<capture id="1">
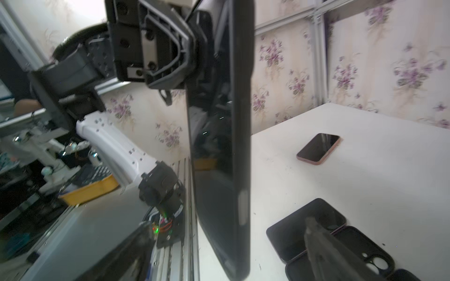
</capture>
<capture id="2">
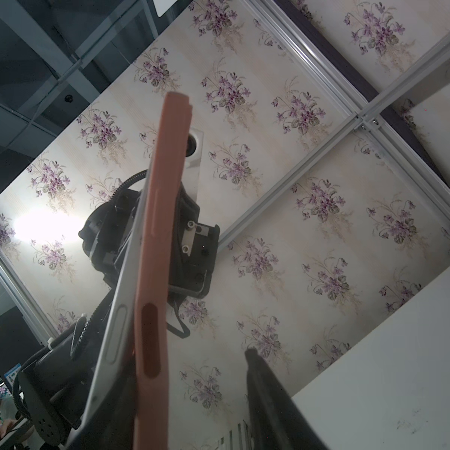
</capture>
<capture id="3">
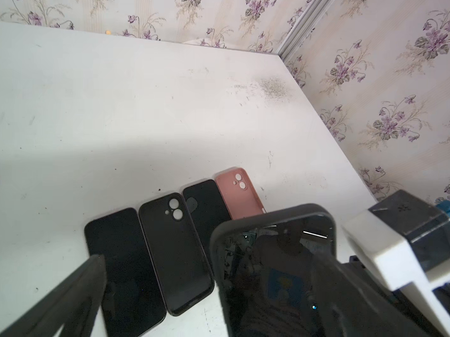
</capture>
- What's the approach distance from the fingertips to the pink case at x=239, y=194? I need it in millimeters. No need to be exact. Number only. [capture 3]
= 275
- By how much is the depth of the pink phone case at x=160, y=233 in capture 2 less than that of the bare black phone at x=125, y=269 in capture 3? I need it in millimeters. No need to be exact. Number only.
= 195
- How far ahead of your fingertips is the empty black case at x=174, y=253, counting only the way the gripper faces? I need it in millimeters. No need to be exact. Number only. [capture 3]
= 156
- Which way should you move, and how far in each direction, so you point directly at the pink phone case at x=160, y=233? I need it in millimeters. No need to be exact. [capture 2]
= left 12 / up 43
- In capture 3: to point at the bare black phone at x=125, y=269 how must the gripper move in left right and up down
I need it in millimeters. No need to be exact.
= left 116 / down 183
